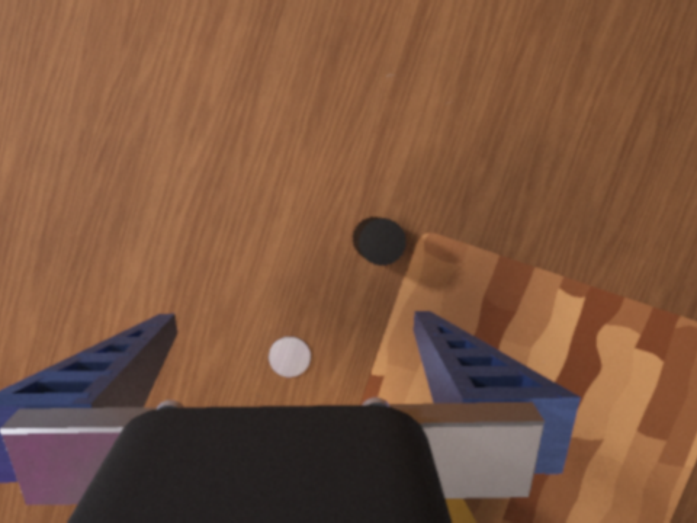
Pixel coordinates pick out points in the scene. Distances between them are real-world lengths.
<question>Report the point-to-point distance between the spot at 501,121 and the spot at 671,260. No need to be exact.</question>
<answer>13 cm.</answer>
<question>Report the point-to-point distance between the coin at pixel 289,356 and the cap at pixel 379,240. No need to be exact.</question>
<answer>9 cm.</answer>
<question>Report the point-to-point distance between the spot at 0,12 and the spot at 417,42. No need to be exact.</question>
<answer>21 cm.</answer>
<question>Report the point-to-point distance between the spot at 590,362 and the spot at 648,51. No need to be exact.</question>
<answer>18 cm.</answer>
